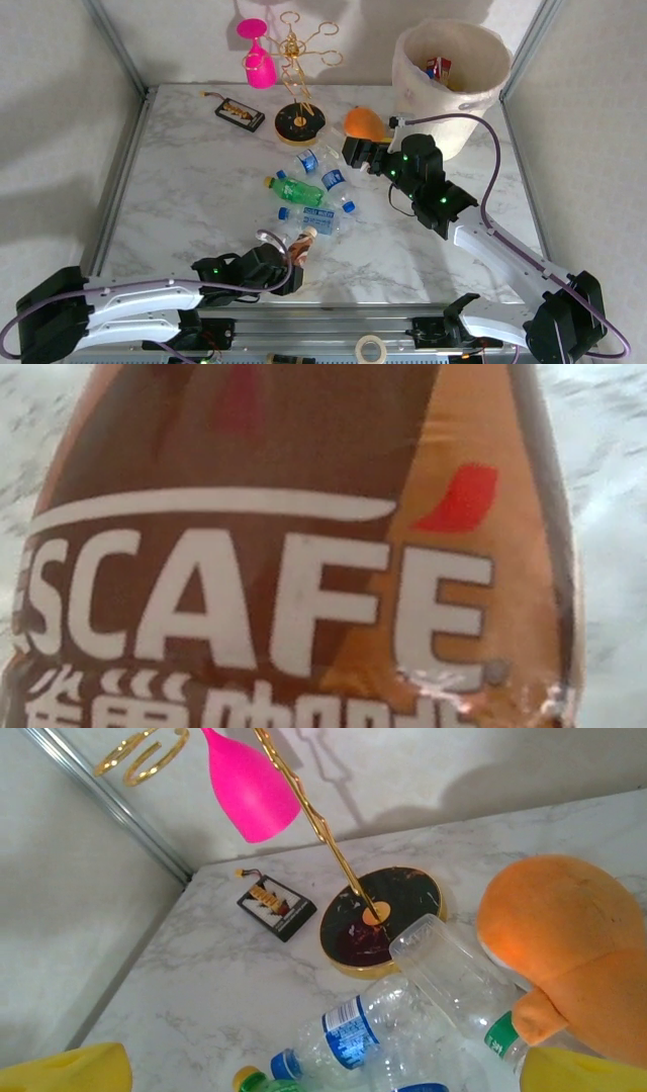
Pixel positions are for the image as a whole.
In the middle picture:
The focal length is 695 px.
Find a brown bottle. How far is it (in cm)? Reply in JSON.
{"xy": [282, 587], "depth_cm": 5.9}
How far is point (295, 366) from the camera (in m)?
0.06
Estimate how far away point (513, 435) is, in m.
0.07
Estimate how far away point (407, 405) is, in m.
0.06
